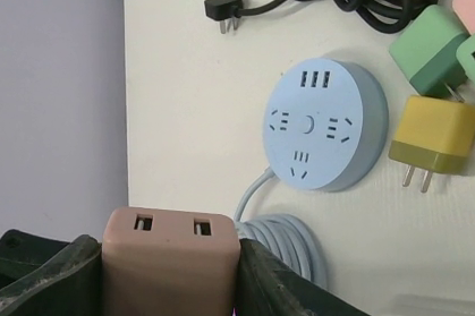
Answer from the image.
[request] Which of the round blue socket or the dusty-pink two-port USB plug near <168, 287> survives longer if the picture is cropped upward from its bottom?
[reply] The round blue socket.
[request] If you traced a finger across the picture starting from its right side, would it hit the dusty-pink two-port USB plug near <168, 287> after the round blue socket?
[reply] Yes.
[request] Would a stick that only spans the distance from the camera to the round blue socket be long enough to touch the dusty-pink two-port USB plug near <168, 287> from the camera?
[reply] Yes.
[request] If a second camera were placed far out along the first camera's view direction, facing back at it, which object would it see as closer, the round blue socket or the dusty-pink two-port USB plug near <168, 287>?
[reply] The round blue socket.
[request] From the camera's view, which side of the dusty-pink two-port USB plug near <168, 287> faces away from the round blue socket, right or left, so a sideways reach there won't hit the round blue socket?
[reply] Left.
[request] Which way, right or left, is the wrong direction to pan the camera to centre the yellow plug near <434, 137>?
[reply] Left.
